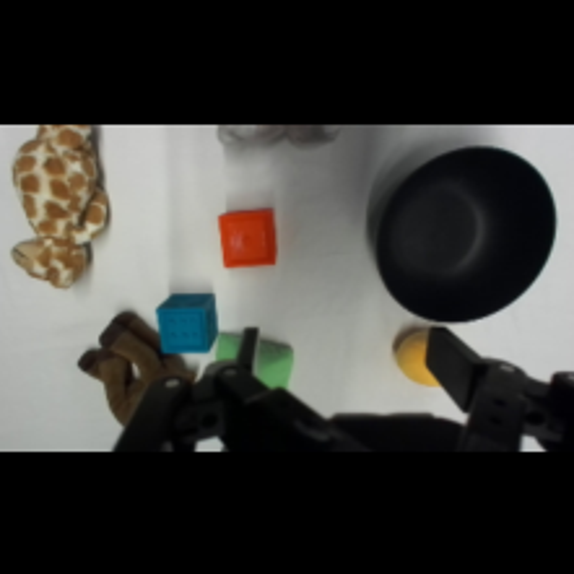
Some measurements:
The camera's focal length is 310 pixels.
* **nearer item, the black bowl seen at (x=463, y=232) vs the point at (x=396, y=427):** The point at (x=396, y=427).
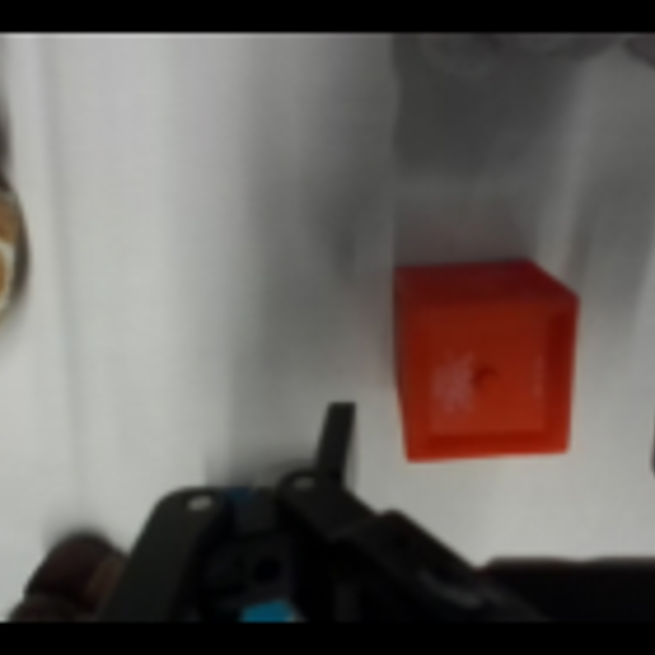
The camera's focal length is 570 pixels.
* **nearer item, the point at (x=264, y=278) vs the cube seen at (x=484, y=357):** The cube seen at (x=484, y=357).
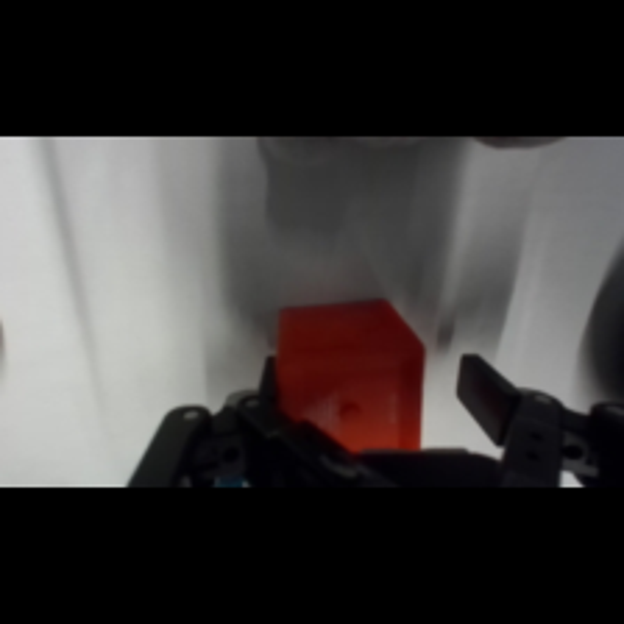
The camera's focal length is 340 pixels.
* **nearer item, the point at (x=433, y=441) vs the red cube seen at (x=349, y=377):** The red cube seen at (x=349, y=377).
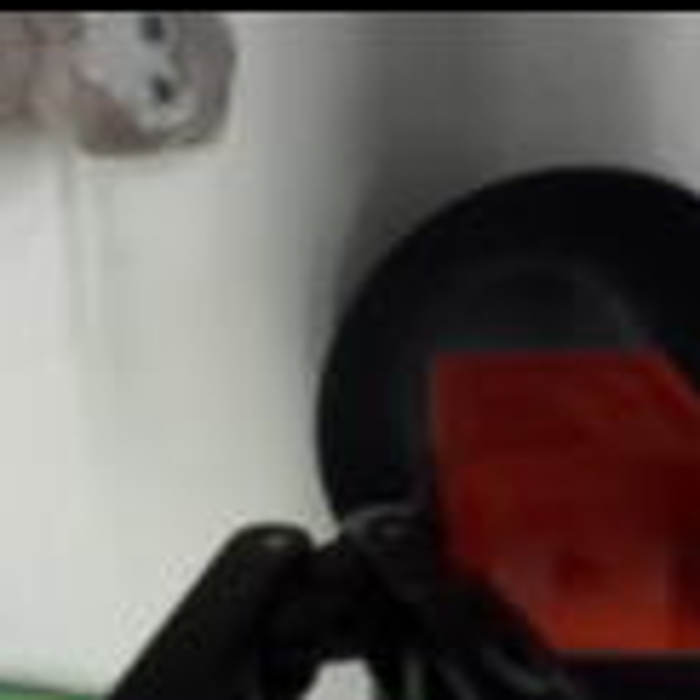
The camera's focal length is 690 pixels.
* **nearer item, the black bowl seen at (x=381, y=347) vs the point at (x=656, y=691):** The point at (x=656, y=691).
